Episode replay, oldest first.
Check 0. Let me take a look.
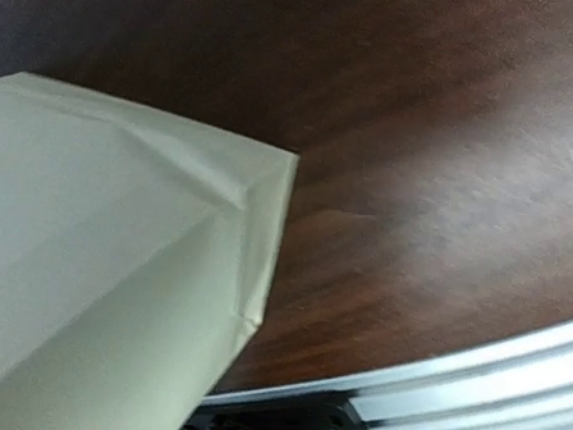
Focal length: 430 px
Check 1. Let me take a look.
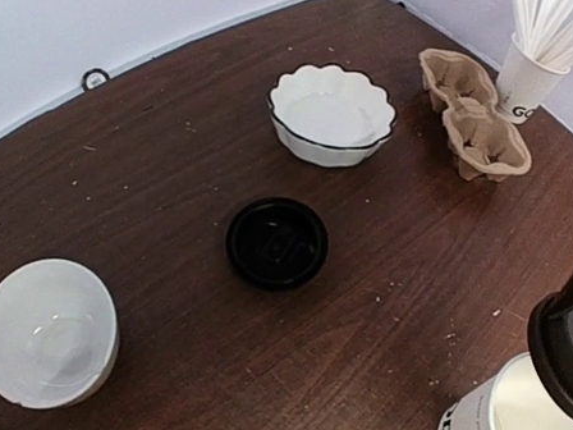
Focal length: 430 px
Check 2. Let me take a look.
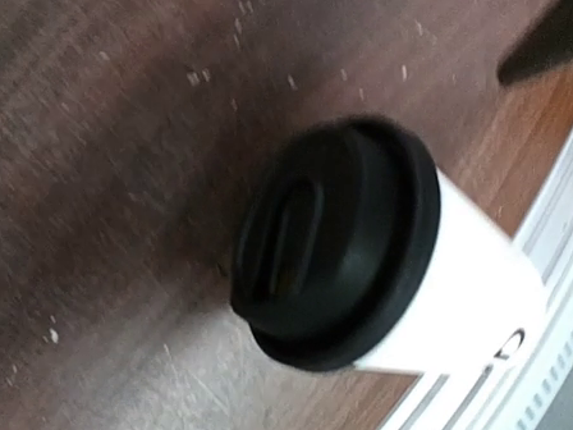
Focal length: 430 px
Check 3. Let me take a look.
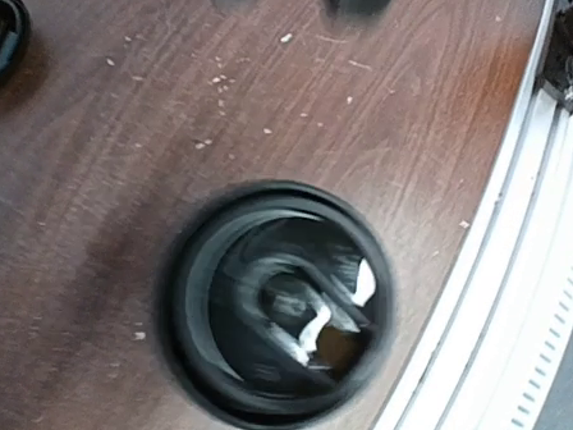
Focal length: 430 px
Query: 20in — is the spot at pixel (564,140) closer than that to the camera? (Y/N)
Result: Y
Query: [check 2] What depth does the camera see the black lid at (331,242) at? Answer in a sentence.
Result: The image puts the black lid at (331,242) at a depth of 4.5in.
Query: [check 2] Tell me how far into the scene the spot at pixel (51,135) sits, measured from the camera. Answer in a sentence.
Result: Looking through the camera, the spot at pixel (51,135) is about 6.0in away.
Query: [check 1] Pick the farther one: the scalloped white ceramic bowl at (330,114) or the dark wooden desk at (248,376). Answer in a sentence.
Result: Between the dark wooden desk at (248,376) and the scalloped white ceramic bowl at (330,114), the one that lies farther from the camera is the scalloped white ceramic bowl.
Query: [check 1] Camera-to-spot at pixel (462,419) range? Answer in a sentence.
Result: The spot at pixel (462,419) lies at roughly 10.6in from the camera.
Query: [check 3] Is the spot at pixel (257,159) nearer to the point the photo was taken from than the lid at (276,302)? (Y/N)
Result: N
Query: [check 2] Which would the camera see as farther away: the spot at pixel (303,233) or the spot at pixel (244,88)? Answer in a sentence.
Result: Depth comparison of the spot at pixel (303,233) and the spot at pixel (244,88): the farther is the spot at pixel (244,88).
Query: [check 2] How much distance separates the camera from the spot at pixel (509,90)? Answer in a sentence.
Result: The spot at pixel (509,90) has a depth from the camera of 9.5in.
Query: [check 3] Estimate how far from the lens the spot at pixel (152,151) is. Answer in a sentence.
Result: The estimated depth of the spot at pixel (152,151) from the camera is 10.3in.
